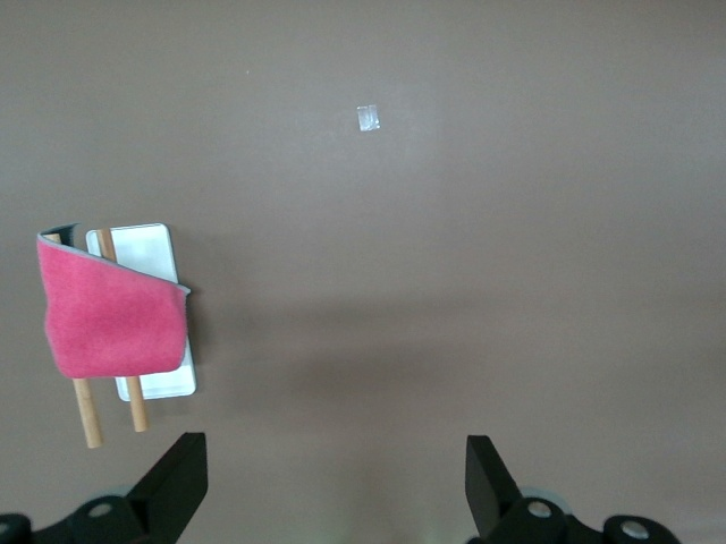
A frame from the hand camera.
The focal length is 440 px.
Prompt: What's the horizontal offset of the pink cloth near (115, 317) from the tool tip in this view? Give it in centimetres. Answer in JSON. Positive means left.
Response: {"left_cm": 26.6}

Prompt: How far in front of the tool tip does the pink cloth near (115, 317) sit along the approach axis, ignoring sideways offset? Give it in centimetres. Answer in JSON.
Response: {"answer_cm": 31.5}

